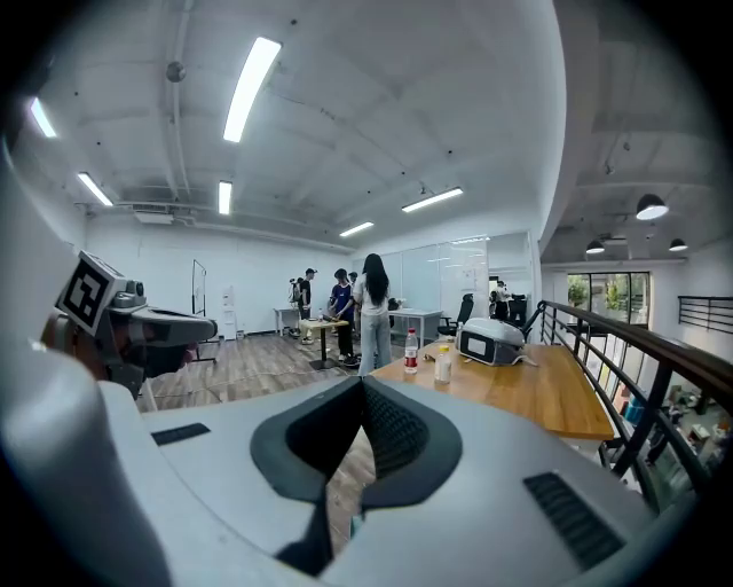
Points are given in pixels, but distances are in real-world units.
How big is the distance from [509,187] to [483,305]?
2553 millimetres

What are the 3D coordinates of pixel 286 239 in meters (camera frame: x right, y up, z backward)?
(-2.228, 1.493, -4.535)

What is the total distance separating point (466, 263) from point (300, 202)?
4.505 meters

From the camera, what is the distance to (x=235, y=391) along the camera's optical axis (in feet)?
5.341

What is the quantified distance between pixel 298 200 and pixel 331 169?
1395 mm

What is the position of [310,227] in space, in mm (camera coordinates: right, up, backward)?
(-1680, 1969, -4993)

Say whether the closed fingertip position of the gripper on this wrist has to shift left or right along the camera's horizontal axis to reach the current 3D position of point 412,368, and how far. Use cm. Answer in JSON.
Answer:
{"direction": "right", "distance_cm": 24.4}

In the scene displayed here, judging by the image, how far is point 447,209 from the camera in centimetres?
374.3

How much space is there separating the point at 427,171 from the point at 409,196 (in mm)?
938

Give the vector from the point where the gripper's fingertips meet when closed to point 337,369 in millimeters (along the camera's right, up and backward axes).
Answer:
(-431, -1142, -2401)

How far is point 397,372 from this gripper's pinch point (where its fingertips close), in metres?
0.850

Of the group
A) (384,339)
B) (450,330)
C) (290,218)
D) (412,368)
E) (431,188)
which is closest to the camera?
(412,368)

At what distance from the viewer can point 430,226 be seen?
411.3 cm

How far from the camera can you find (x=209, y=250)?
345.7 centimetres

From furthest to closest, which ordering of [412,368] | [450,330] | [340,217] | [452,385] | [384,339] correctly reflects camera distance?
1. [340,217]
2. [450,330]
3. [384,339]
4. [412,368]
5. [452,385]

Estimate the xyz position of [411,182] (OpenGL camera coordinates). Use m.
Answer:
(0.999, 2.374, -3.346)

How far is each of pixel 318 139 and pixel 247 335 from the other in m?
4.785

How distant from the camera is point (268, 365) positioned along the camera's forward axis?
99.24 inches

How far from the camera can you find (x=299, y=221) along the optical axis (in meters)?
4.562

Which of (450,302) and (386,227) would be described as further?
(386,227)

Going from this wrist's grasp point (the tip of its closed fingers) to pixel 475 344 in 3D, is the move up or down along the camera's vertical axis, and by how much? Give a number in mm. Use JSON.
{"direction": "down", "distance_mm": 252}

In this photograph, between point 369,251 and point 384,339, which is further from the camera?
point 369,251

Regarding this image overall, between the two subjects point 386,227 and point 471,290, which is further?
point 386,227

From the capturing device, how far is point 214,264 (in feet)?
11.696

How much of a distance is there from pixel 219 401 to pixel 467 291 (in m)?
4.512

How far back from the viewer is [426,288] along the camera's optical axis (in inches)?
163.40

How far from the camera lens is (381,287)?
6.364 ft
